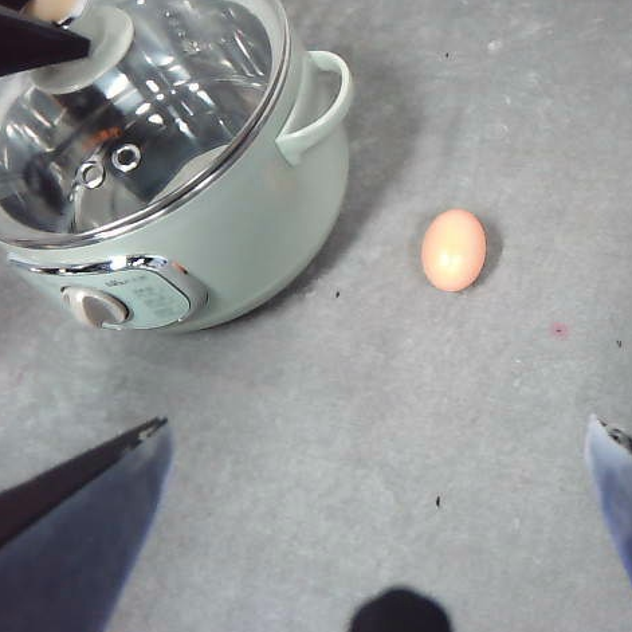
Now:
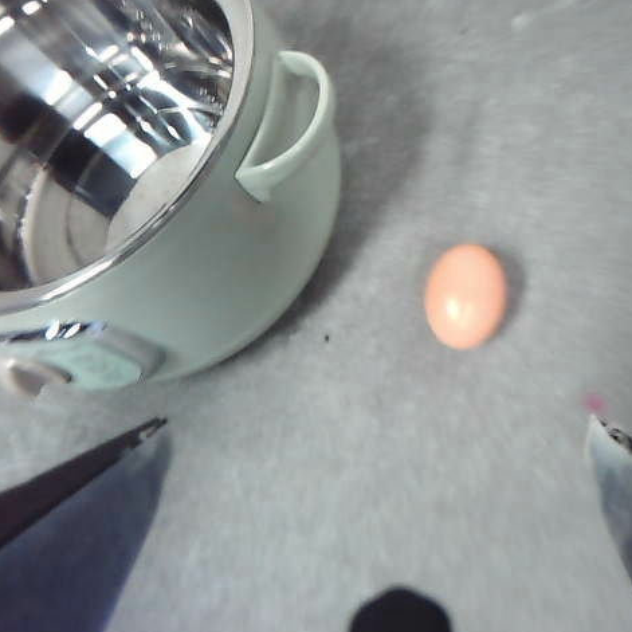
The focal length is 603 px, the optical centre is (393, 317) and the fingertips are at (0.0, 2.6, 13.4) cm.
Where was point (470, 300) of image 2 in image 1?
[458, 251]
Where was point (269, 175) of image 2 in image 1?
[301, 140]
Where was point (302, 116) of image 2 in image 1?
[323, 105]
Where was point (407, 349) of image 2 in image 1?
[405, 298]
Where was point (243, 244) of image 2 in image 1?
[277, 201]
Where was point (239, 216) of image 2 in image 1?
[275, 177]
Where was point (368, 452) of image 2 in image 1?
[375, 379]
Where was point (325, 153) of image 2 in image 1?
[338, 139]
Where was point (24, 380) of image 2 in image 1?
[92, 312]
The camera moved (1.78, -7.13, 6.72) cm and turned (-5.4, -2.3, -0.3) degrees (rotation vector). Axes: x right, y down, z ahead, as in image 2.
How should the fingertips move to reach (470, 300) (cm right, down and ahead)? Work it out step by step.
Match in image 1: (458, 251)
Lens distortion: small
With the camera's turn undone = (458, 251) rotated by (5.4, 2.3, 0.3) degrees = (484, 193)
Shift in y = 193 − 300 = -107 px
Pixels from centre = 193 − 317 = -124 px
Depth = (focal length × move down − pixels from centre × move ahead) ÷ shift = (603 × (-7.13) − (-124) × 6.72) ÷ (-107) = (-4299.39 − (-833.28)) ÷ (-107) = -3466.11 ÷ (-107) = 32.4 cm
Right of the camera = (x − centre x) × depth ÷ focal length = (470 − 393) × 32.4 ÷ 603 = 4.1 cm
Down from the camera = (y − centre y) × depth ÷ focal length = (300 − 317) × 32.4 ÷ 603 = -0.9 cm
Offset = (right, down, depth) − fingertips = (4.1, -0.9, 32.4) − (0.0, 2.6, 13.4) = (4.1, -3.5, 19.0) cm
Between the fingers? no
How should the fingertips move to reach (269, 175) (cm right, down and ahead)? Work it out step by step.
Match in image 1: (301, 140)
Lens distortion: small
With the camera's turn undone = (301, 140) rotated by (5.4, 2.3, 0.3) degrees = (324, 77)
Shift in y = 77 − 175 = -98 px
Pixels from centre = 77 − 317 = -240 px
Depth = (focal length × move down − pixels from centre × move ahead) ÷ shift = (603 × (-7.13) − (-240) × 6.72) ÷ (-98) = (-4299.39 − (-1612.8)) ÷ (-98) = -2686.59 ÷ (-98) = 27.4 cm
Right of the camera = (x − centre x) × depth ÷ focal length = (269 − 393) × 27.4 ÷ 603 = -5.6 cm
Down from the camera = (y − centre y) × depth ÷ focal length = (175 − 317) × 27.4 ÷ 603 = -6.5 cm
Offset = (right, down, depth) − fingertips = (-5.6, -6.5, 27.4) − (0.0, 2.6, 13.4) = (-5.6, -9.1, 14.0) cm
Between the fingers? no
